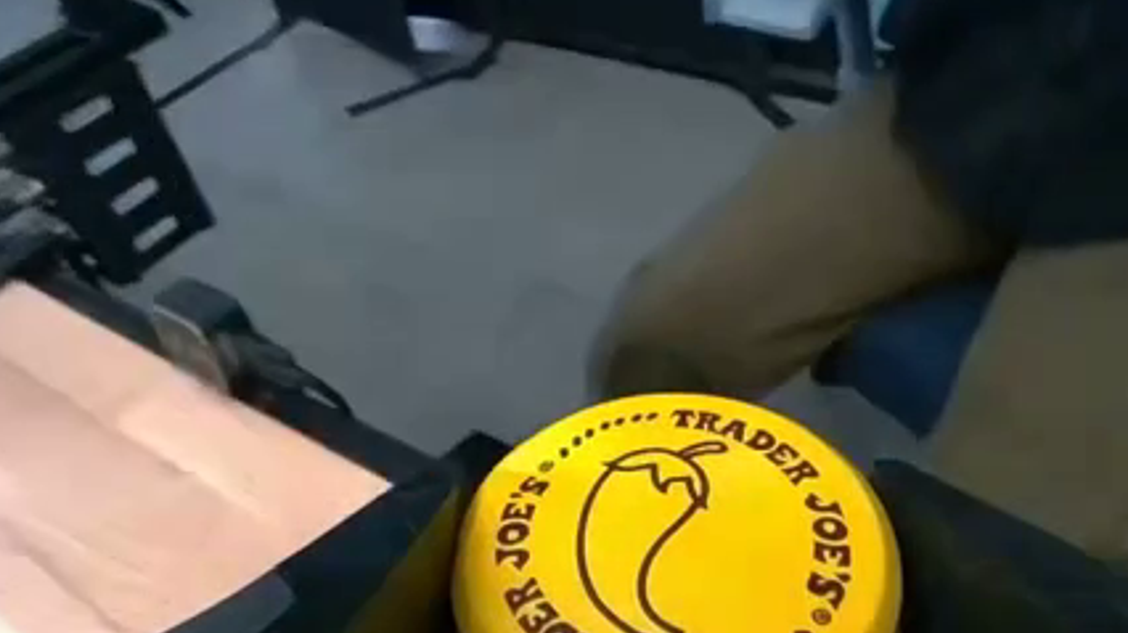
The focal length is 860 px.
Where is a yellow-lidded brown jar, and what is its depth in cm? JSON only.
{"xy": [679, 570], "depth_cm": 8.6}
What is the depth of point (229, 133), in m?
2.469
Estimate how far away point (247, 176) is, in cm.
229.4
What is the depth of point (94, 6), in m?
0.730
